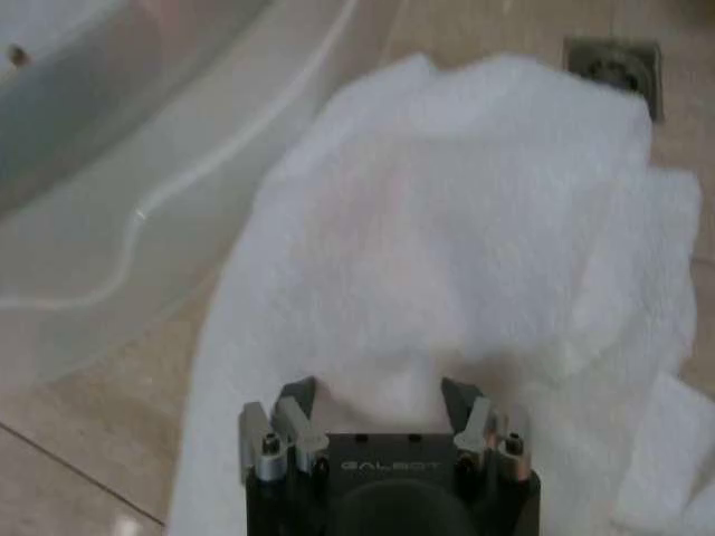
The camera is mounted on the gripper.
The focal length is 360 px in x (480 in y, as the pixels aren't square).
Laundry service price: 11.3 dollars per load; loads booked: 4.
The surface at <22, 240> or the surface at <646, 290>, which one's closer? I'd say the surface at <646, 290>.
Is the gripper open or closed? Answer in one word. Open
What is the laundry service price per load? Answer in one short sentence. The laundry service costs 11.3 dollars per load.
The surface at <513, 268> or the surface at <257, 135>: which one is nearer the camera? The surface at <513, 268> is nearer the lens.
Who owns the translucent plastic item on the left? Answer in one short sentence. The photo can't tell me who owns it.
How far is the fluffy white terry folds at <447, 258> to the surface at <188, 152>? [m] That's roughly 0.240 metres.
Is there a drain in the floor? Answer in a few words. Yes, there is one.
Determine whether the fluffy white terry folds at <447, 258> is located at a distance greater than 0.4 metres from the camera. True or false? false
